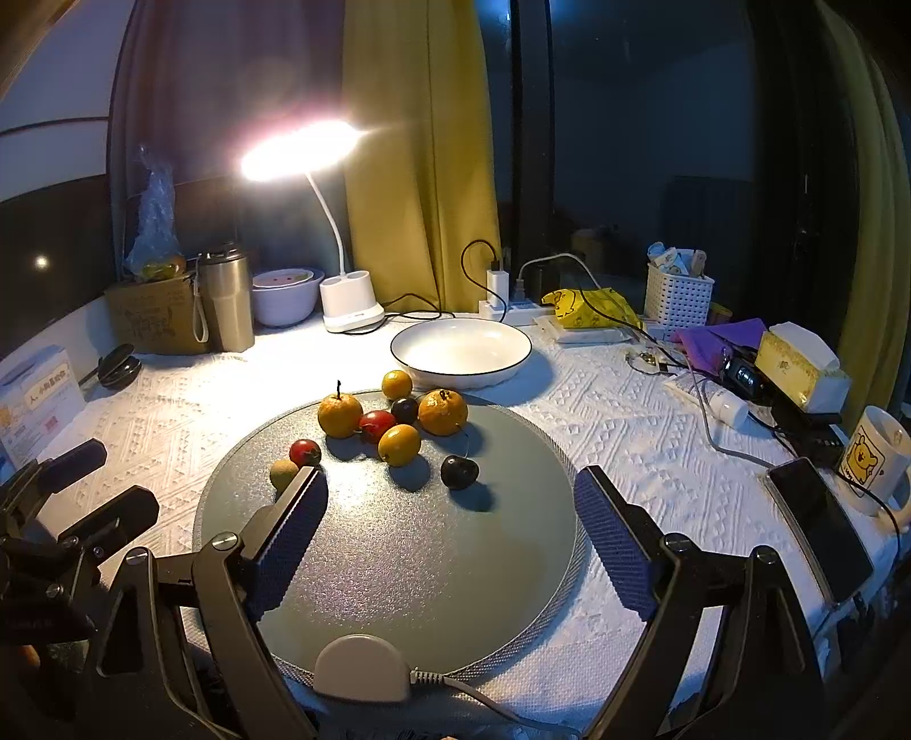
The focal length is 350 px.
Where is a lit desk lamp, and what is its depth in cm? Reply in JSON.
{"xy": [347, 307], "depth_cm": 57.8}
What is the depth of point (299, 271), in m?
0.606
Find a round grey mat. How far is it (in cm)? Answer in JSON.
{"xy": [398, 569], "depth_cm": 19.6}
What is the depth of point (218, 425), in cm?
32.2
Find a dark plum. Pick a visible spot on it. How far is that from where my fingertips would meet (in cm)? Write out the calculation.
Where the fingertips would meet: pixel (454, 469), depth ≈ 12.9 cm
Dark plum: pixel (458, 471), depth ≈ 25.1 cm
Forward = object depth - fingertip depth = 25.1 - 12.9 = 12.2 cm
Right of the fingertips ≈ 0.4 cm
Down from the fingertips ≈ 3.5 cm
Distance = √(forward² + right² + down²) = √(12.2² + 0.4² + 3.5²) = 12.7 cm
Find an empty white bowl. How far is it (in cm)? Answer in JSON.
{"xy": [461, 350], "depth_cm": 47.5}
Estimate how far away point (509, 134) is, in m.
0.520
